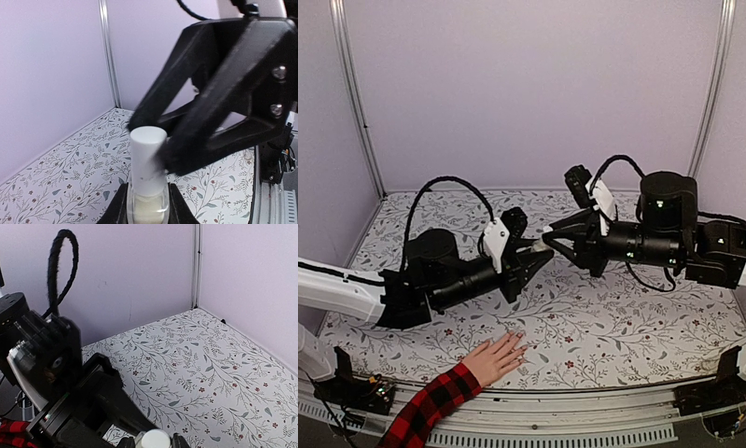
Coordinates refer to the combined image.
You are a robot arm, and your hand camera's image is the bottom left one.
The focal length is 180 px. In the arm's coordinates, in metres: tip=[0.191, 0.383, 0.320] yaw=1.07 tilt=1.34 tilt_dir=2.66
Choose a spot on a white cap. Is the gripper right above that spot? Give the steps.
White cap: at (155, 442)
Spot straight below the gripper: (151, 443)
Error right in the picture: about 0.002 m
Error up in the picture: about -0.002 m
Picture right, in the arm's axes = (cos(yaw), sin(yaw)) = (cos(1.07), sin(1.07)) = (0.480, 0.877)
Picture up, in the arm's axes = (-sin(yaw), cos(yaw)) = (-0.877, 0.480)
Move = error right * picture right + error up * picture up = 0.002 * (0.480, 0.877) + (-0.002) * (-0.877, 0.480) = (0.003, 0.001) m
Target = tip + move = (0.191, 0.383) + (0.003, 0.001) = (0.194, 0.384) m
Length of the move = sqrt(0.003^2 + 0.001^2) = 0.003 m
Lined up (within 0.02 m)? 0.003 < 0.02, so yes
